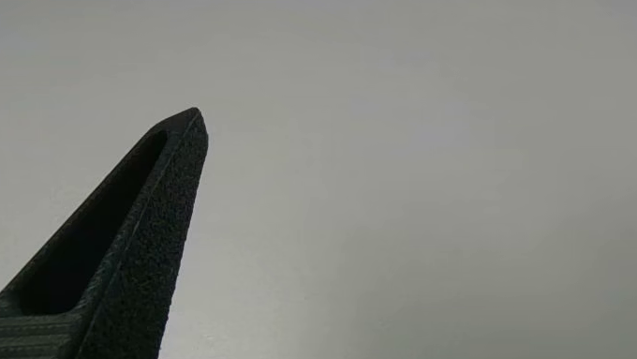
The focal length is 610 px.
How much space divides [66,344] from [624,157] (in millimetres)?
258

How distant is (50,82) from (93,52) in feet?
0.095

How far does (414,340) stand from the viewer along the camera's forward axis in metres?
0.224

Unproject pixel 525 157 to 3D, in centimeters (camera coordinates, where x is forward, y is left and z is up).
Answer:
(27.3, -9.7, 1.0)

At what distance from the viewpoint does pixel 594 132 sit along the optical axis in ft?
0.913

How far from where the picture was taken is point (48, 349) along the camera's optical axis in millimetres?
75

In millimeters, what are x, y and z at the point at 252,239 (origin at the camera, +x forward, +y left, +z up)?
(262, 26, -25)

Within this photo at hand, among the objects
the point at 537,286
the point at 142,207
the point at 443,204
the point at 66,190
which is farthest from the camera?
the point at 66,190

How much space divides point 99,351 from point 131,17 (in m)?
0.335

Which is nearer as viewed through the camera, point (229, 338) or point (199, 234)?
point (229, 338)

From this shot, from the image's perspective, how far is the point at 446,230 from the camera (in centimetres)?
25.3

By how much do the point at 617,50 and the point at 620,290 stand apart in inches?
6.16

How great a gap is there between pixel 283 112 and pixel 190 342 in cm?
12.4

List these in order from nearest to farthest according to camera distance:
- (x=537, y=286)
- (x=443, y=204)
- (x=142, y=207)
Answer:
(x=142, y=207) → (x=537, y=286) → (x=443, y=204)

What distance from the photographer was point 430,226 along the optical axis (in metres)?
0.255

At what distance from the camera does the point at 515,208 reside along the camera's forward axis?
0.255 metres

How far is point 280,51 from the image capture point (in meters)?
0.344

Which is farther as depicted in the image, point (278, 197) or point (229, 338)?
point (278, 197)

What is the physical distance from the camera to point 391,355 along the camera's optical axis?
22.1 centimetres

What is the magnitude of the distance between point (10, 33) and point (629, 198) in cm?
35.7

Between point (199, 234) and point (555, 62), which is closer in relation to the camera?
point (199, 234)

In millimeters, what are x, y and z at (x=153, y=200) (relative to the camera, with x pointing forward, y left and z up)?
(99, 25, -3)

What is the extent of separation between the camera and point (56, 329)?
7.7 centimetres
